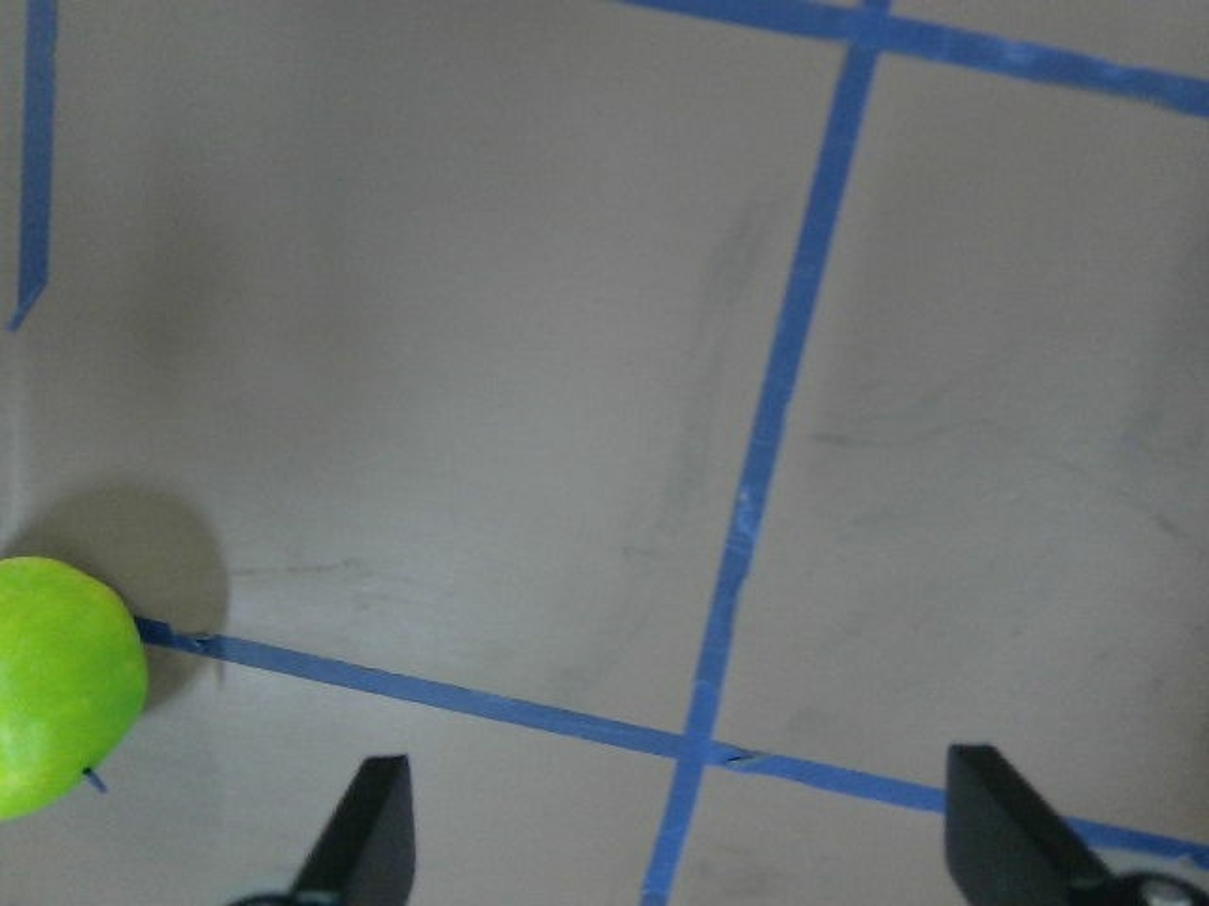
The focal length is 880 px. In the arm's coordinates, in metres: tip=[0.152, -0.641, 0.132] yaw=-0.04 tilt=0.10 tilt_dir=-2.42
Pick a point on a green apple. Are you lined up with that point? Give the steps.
Green apple: pixel (72, 661)
Where the gripper would land: (674, 554)
Error right in the image ≈ -0.188 m
Error up in the image ≈ -0.025 m
Image right, in the arm's axes = (cos(yaw), sin(yaw)) = (cos(-0.04), sin(-0.04)) = (0.999, -0.040)
Image up, in the arm's axes = (-sin(yaw), cos(yaw)) = (0.040, 0.999)
Move = error right * image right + error up * image up = -0.188 * (0.999, -0.040) + (-0.025) * (0.040, 0.999) = (-0.189, -0.017) m
Goal = tip + move = (0.152, -0.641) + (-0.189, -0.017) = (-0.037, -0.658) m
Length of the move = sqrt((-0.189)^2 + (-0.017)^2) = 0.190 m
Lined up (within 0.02 m)? 0.190 >= 0.02, so no
